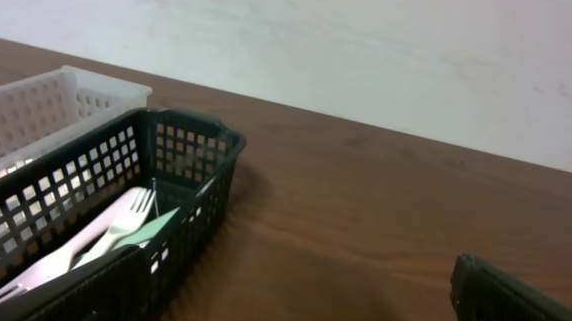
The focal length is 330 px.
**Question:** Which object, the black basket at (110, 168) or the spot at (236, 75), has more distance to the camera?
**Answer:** the spot at (236, 75)

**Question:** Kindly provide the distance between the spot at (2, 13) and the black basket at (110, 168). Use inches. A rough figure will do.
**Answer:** 24in

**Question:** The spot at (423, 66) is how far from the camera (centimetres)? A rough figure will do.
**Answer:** 54cm

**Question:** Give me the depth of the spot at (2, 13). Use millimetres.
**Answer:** 666mm

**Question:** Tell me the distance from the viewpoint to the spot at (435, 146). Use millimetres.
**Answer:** 575mm

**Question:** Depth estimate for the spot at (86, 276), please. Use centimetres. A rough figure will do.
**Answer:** 7cm

